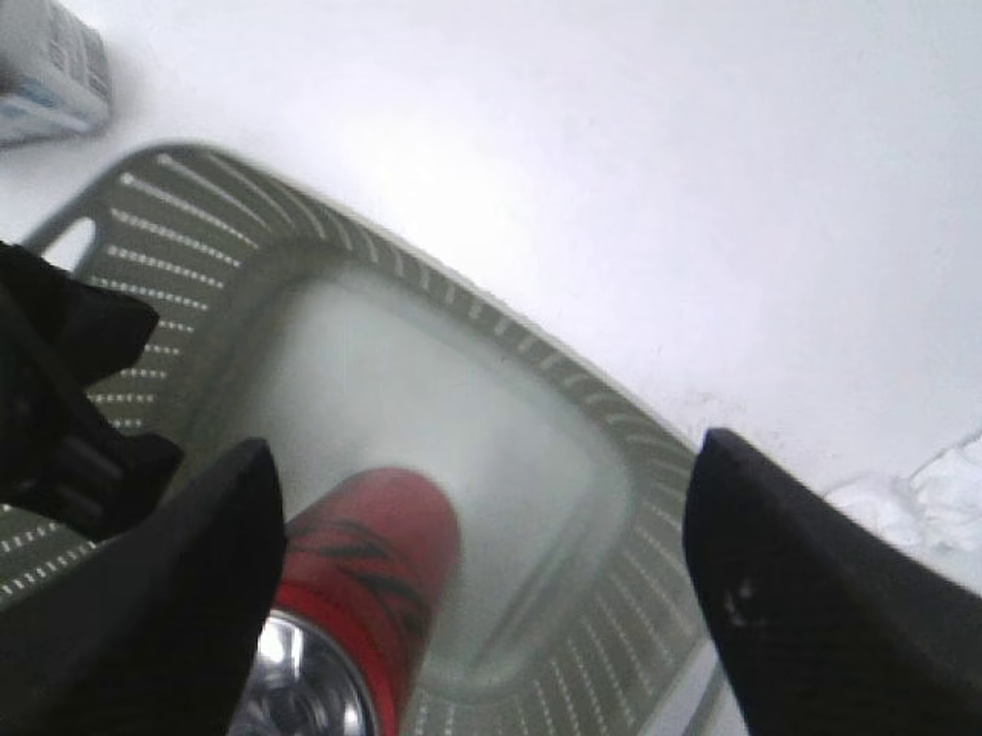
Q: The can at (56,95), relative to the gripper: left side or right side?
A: left
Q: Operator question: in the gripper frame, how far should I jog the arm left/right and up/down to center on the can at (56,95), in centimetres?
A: left 15.7 centimetres, up 3.9 centimetres
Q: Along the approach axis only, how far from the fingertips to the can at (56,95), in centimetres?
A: 20.1 centimetres
